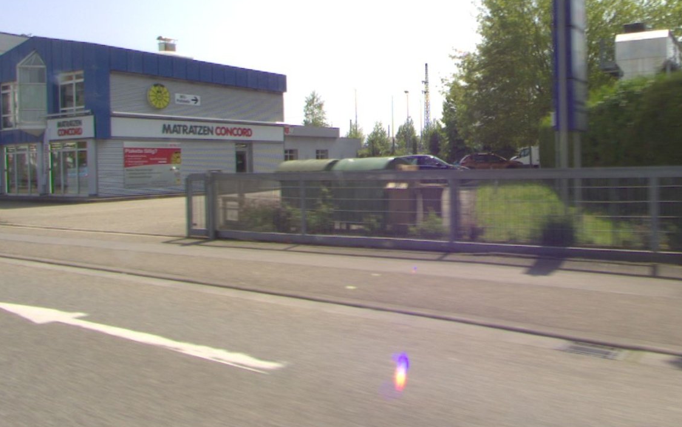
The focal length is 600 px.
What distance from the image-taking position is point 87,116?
27772 mm

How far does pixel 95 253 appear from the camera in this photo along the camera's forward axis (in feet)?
37.1

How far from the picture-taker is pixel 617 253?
25.0 feet

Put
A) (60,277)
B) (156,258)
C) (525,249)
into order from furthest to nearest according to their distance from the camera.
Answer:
1. (156,258)
2. (60,277)
3. (525,249)

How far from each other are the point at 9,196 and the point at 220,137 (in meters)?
9.91

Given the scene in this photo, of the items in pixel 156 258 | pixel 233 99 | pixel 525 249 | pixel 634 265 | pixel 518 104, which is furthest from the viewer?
pixel 233 99

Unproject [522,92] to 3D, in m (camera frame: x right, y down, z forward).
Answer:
(10.19, -6.49, 32.09)

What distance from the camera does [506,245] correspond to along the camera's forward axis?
894cm

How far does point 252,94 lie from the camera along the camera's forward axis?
3472cm

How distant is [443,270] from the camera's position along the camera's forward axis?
26.4 feet

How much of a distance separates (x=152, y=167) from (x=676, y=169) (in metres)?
26.4

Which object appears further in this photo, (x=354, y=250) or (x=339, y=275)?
(x=354, y=250)

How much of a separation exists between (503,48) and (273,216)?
22.4m

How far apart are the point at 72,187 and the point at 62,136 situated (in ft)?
7.58

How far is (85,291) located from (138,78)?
75.0 ft

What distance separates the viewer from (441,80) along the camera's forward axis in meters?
36.2

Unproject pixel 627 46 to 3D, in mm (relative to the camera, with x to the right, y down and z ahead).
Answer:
(12496, -6972, 24178)

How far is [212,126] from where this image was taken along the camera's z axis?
32528mm

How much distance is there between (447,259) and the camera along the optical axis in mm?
8636

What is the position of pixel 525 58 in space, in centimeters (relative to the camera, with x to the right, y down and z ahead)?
(1072, -865, 3302)

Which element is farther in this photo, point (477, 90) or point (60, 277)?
point (477, 90)

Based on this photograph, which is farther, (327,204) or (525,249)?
(327,204)

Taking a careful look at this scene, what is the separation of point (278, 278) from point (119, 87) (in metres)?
22.9
